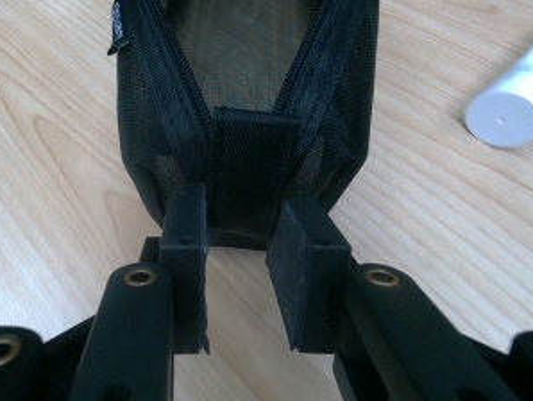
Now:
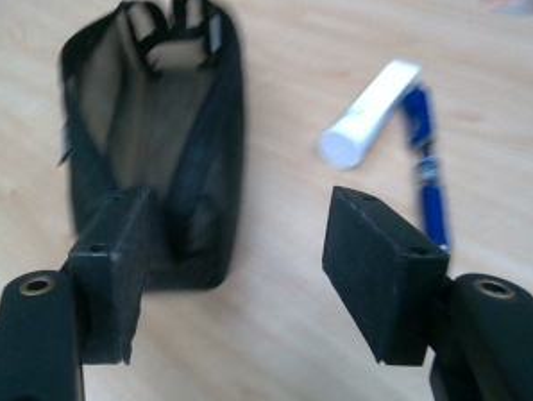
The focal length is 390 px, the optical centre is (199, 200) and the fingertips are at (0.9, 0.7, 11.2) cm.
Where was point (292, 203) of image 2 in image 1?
[423, 185]
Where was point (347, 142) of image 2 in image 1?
[530, 110]
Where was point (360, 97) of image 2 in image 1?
out of view
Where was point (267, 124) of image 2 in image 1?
[387, 66]
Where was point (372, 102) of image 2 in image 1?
out of view
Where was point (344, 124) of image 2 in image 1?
[521, 83]
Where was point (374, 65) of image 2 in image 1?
out of view
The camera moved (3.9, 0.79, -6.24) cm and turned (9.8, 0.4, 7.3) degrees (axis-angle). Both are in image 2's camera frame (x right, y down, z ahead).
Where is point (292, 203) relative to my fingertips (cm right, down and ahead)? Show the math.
In image 1: (423, 185)
Lens distortion: small
Corrected for the turn = (423, 185) rotated by (-9.8, -0.4, -7.3) degrees = (420, 223)
Disparity in x = 420 - 292 = 128 px
Pixels from centre = 420 - 199 = 221 px
Depth = (focal length * move right - pixels from centre * move ahead) / disparity = (390 * 3.9 - 221 * (-6.24)) / 128 = (1521 - (-1379.04)) / 128 = 2900.04 / 128 = 22.7 cm
Right of the camera = (x - centre x) * depth / focal length = (292 - 199) * 22.7 / 390 = 5.4 cm
Down from the camera = (y - centre y) * depth / focal length = (203 - 200) * 22.7 / 390 = 0.2 cm
From the fingertips = (right, down, depth) - fingertips = (5.4, 0.2, 22.7) - (0.9, 0.7, 11.2) = (4.5, -0.5, 11.5) cm
Between the fingers? no
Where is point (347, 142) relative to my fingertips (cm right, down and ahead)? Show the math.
In image 1: (530, 110)
Lens distortion: small
Corrected for the turn = (530, 110) rotated by (-9.8, -0.4, -7.3) degrees = (505, 139)
Disparity in x = 505 - 347 = 158 px
Pixels from centre = 505 - 199 = 306 px
Depth = (focal length * move right - pixels from centre * move ahead) / disparity = (390 * 3.9 - 306 * (-6.24)) / 158 = (1521 - (-1909.44)) / 158 = 3430.44 / 158 = 21.7 cm
Right of the camera = (x - centre x) * depth / focal length = (347 - 199) * 21.7 / 390 = 8.2 cm
Down from the camera = (y - centre y) * depth / focal length = (142 - 200) * 21.7 / 390 = -3.2 cm
From the fingertips = (right, down, depth) - fingertips = (8.2, -3.2, 21.7) - (0.9, 0.7, 11.2) = (7.3, -3.9, 10.5) cm
Between the fingers? no
